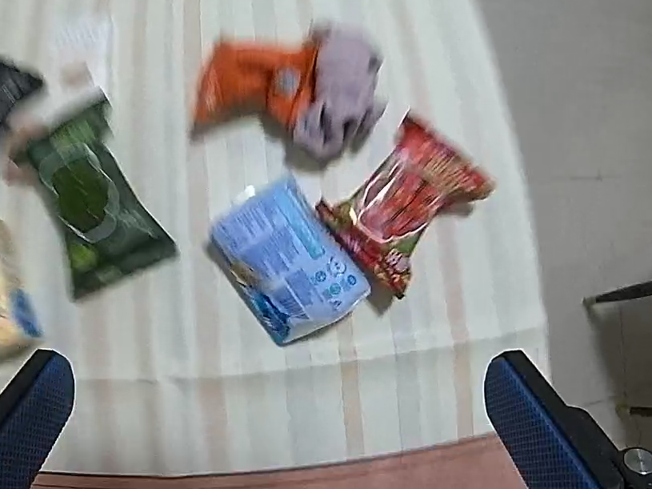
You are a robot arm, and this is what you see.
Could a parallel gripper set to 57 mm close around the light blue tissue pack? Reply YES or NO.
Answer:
NO
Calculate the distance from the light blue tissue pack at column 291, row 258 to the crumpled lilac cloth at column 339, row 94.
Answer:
120 mm
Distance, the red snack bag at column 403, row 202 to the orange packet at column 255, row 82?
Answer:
137 mm
